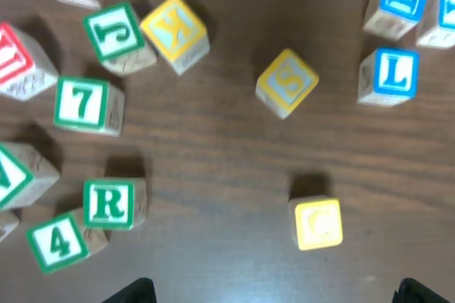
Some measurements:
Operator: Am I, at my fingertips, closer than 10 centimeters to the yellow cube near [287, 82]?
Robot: no
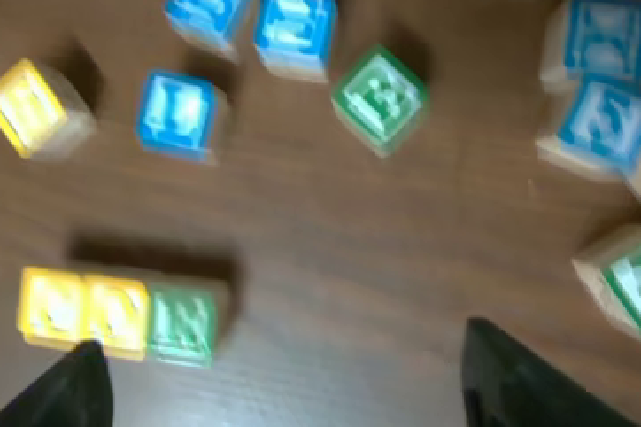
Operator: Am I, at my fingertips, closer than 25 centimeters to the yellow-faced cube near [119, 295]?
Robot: yes
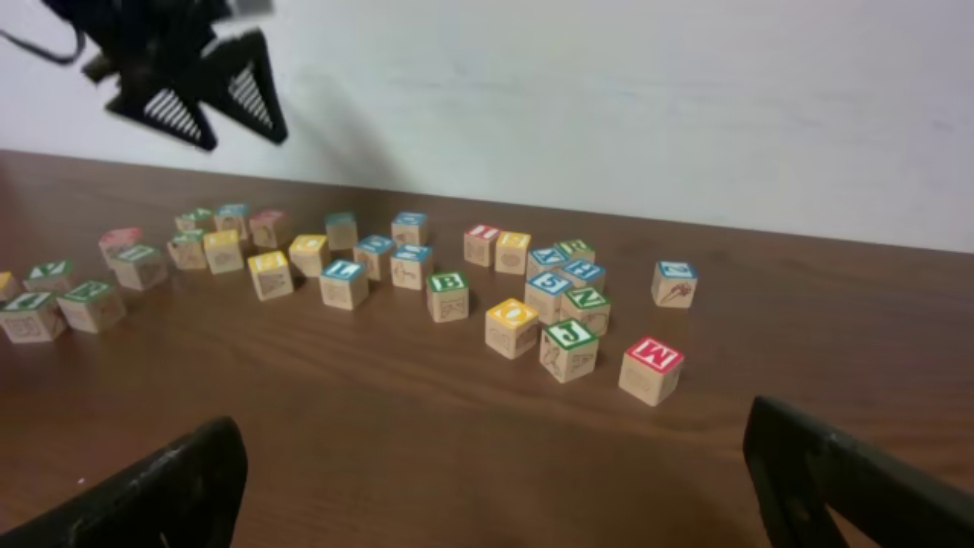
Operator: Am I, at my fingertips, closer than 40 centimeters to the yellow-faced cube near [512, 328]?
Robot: yes
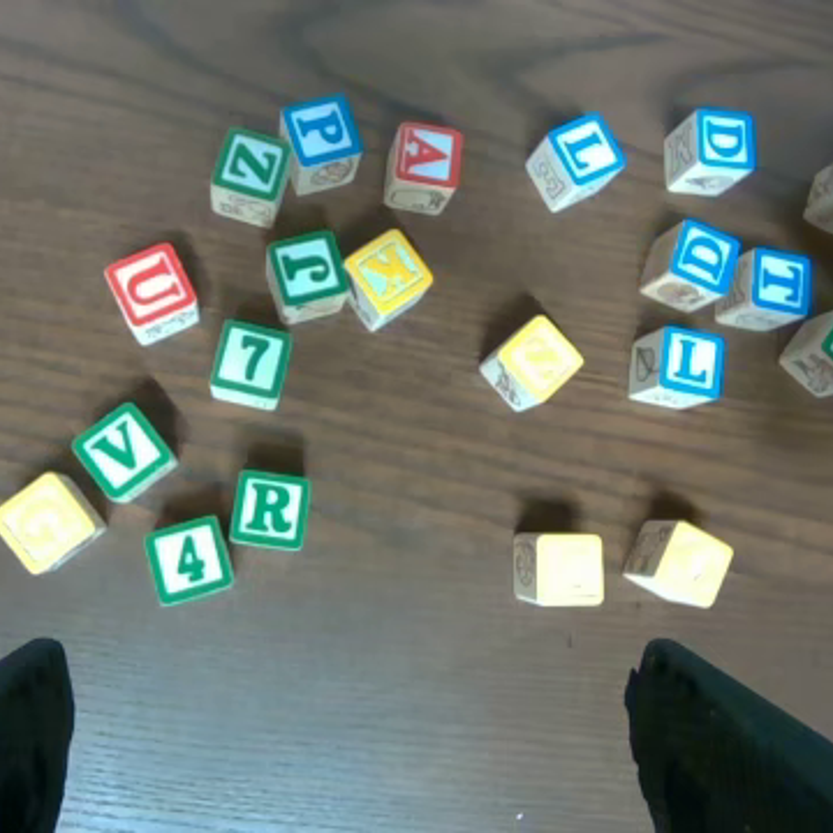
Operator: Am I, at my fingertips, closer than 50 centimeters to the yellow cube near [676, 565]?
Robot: yes
